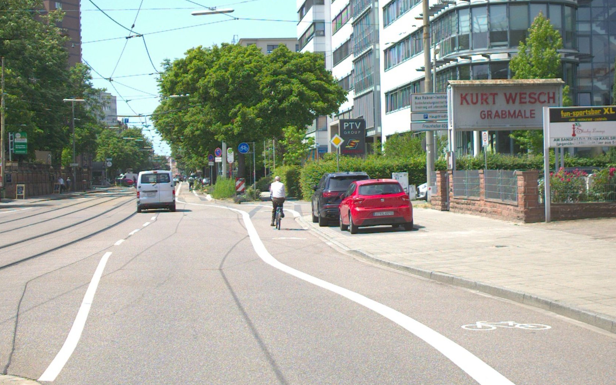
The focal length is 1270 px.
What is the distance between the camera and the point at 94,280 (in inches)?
716

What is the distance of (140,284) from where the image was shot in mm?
17494

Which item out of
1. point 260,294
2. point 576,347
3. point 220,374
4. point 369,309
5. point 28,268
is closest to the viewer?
point 220,374

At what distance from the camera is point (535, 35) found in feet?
241

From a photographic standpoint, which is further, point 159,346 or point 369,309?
point 369,309

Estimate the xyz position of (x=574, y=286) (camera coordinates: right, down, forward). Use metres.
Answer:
(3.29, 1.15, 15.77)

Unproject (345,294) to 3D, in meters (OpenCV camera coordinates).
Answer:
(0.48, 1.29, 16.13)

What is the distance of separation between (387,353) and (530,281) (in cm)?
668

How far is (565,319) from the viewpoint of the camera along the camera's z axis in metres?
13.3

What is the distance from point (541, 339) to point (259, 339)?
8.40 feet

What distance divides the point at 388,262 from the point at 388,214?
40.9 ft

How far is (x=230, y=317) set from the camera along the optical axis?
43.8ft

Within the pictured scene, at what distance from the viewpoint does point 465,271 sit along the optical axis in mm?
18642

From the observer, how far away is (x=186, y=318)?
13.4 meters

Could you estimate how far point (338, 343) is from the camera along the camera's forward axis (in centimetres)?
1124

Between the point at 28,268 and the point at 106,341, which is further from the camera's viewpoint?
the point at 28,268

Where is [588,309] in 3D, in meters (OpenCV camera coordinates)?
(2.97, 1.22, 13.53)

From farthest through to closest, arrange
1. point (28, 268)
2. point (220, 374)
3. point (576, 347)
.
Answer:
point (28, 268) > point (576, 347) > point (220, 374)

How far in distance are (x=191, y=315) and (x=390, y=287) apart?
13.1ft

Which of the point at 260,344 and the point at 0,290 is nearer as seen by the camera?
the point at 260,344

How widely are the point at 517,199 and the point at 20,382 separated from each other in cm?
2696

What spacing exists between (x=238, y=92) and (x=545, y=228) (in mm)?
44884

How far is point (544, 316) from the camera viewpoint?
13610mm
